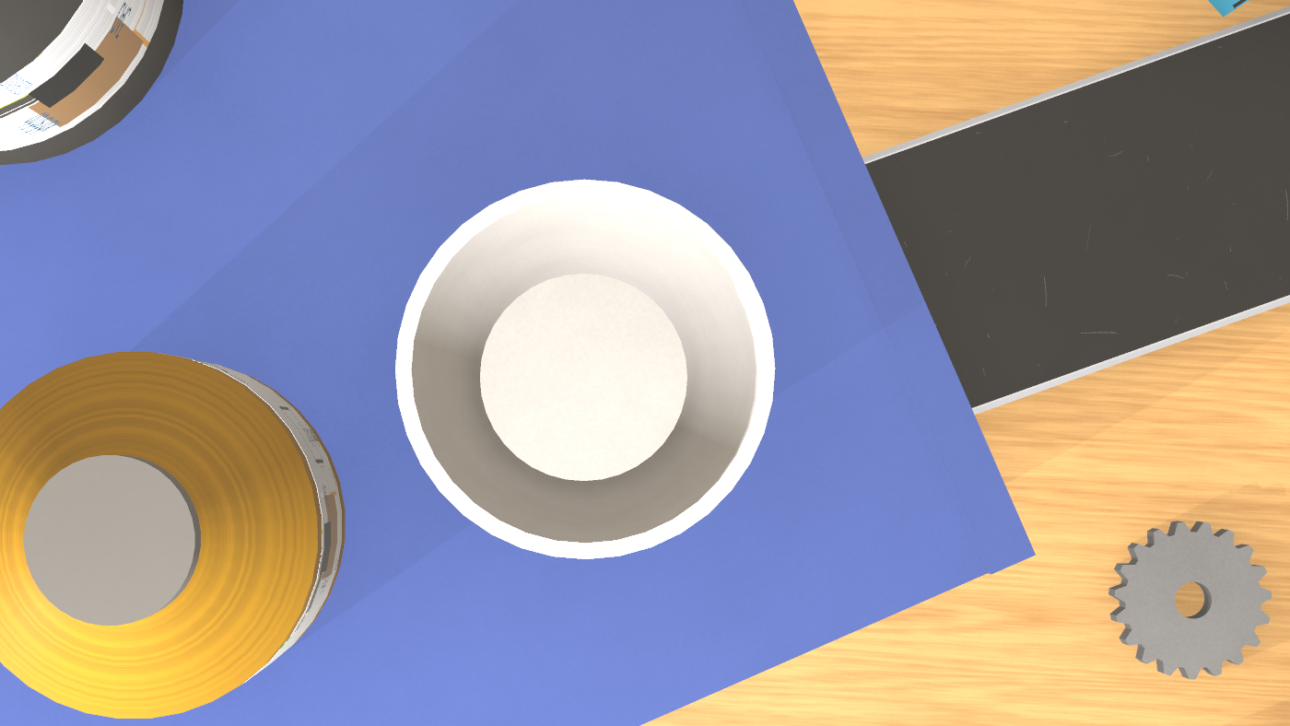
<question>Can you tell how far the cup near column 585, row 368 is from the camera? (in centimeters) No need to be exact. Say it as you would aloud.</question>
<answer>ninety-three centimetres</answer>
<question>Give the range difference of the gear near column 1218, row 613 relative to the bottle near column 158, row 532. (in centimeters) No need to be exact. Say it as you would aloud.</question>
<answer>forty-three centimetres</answer>
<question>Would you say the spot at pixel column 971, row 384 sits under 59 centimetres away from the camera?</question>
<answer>no</answer>
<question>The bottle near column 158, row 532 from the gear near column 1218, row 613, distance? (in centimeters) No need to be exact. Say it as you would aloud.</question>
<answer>forty-nine centimetres</answer>
